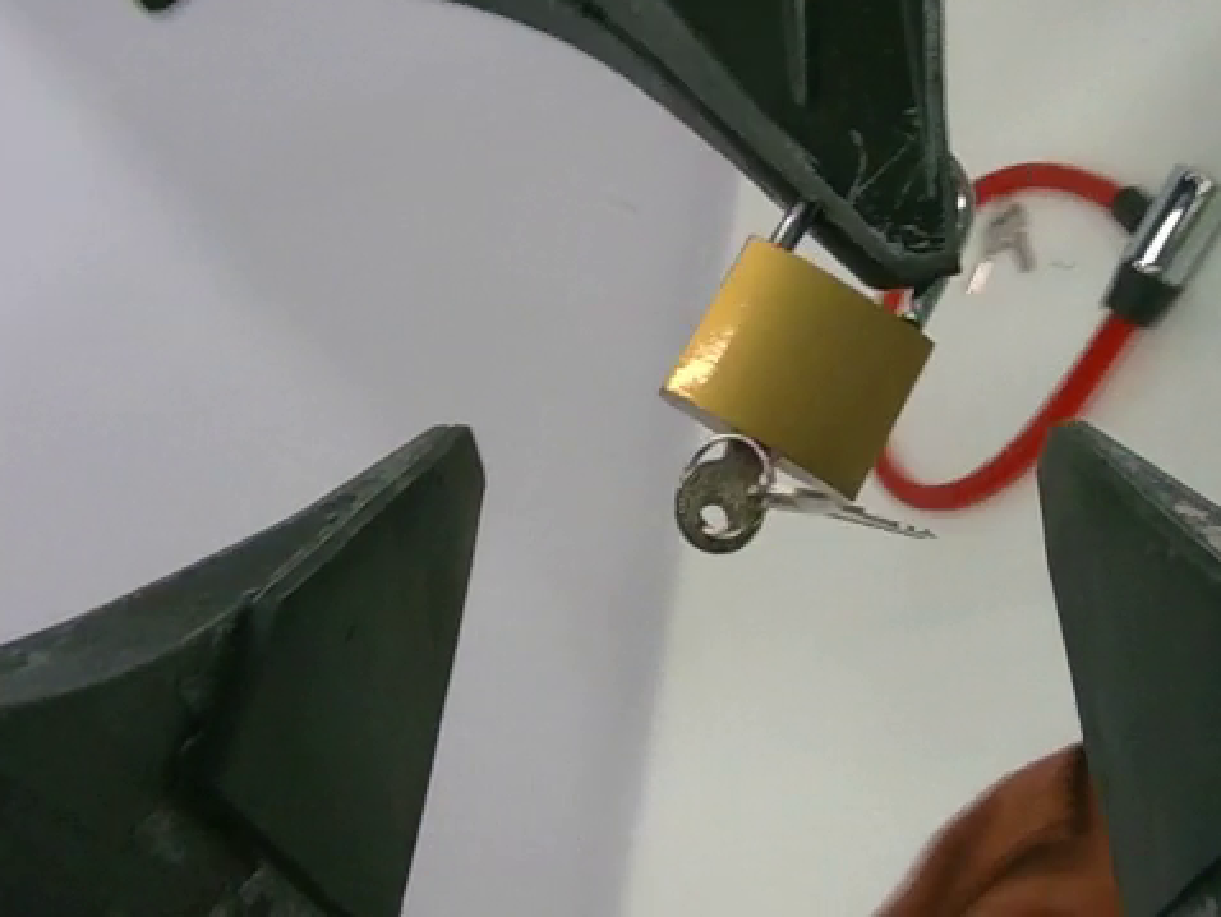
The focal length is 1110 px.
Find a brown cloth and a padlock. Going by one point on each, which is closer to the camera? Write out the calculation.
Brown cloth: at (1012, 864), depth: about 38.5 cm
Padlock: at (795, 374), depth: about 17.7 cm
Comparison: 17.7 < 38.5
Closer: padlock
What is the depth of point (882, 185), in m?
0.19
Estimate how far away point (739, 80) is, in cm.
18.4
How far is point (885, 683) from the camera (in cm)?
50.7
